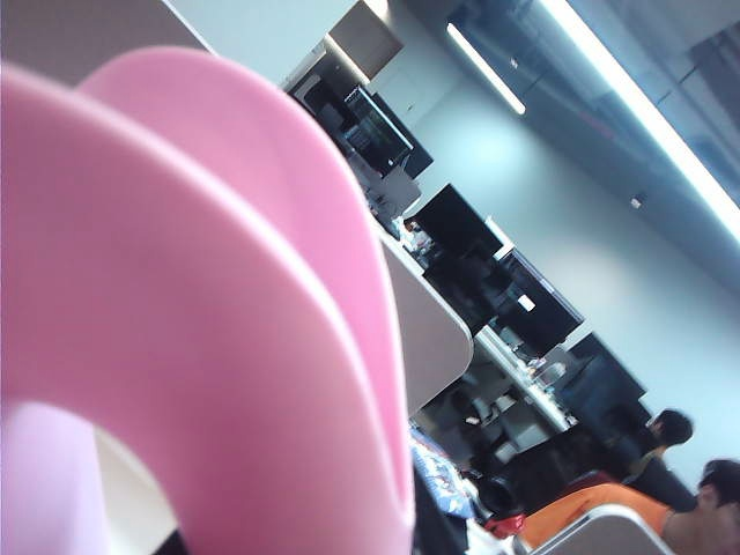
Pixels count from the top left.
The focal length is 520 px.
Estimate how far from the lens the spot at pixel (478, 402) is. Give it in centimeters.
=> The camera is 381.8 centimeters from the spot at pixel (478, 402).
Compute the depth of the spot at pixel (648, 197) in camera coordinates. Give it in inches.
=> Approximately 185.5 inches.
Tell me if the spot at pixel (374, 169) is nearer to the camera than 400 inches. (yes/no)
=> Yes.
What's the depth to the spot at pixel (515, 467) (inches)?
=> Maybe 100.9 inches.
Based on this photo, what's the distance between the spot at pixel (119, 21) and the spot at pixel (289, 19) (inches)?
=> Estimated: 70.9 inches.
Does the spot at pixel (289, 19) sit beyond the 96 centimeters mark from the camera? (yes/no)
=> Yes.
